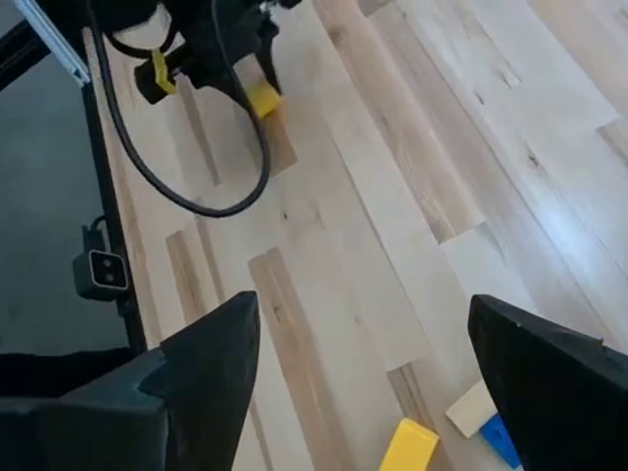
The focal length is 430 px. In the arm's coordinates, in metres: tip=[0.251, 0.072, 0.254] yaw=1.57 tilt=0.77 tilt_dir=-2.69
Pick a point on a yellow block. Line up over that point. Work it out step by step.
Yellow block: at (414, 444)
Going straight down, the gripper lands at: (469, 356)
Gap right in the picture: about -0.042 m
Gap up in the picture: about -0.063 m
Picture right, in the arm's axes = (cos(yaw), sin(yaw)) = (cos(1.57), sin(1.57)) = (0.001, 1.000)
Picture up, in the arm's axes = (-sin(yaw), cos(yaw)) = (-1.000, 0.001)
Move = gap right * picture right + gap up * picture up = -0.042 * (0.001, 1.000) + (-0.063) * (-1.000, 0.001) = (0.063, -0.042) m
Goal = tip + move = (0.251, 0.072) + (0.063, -0.042) = (0.314, 0.030) m
Distance to move = sqrt(0.063^2 + (-0.042)^2) = 0.076 m
Lined up to begin with (within 0.02 m)? 0.076 >= 0.02, so no
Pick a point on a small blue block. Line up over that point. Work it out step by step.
Small blue block: at (492, 437)
Going straight down, the gripper lands at: (469, 356)
Gap right in the picture: about 0.012 m
Gap up in the picture: about -0.058 m
Picture right, in the arm's axes = (cos(yaw), sin(yaw)) = (cos(1.57), sin(1.57)) = (0.001, 1.000)
Picture up, in the arm's axes = (-sin(yaw), cos(yaw)) = (-1.000, 0.001)
Move = gap right * picture right + gap up * picture up = 0.012 * (0.001, 1.000) + (-0.058) * (-1.000, 0.001) = (0.058, 0.012) m
Goal = tip + move = (0.251, 0.072) + (0.058, 0.012) = (0.309, 0.084) m
Distance to move = sqrt(0.058^2 + 0.012^2) = 0.059 m
Lined up to begin with (within 0.02 m)? 0.059 >= 0.02, so no
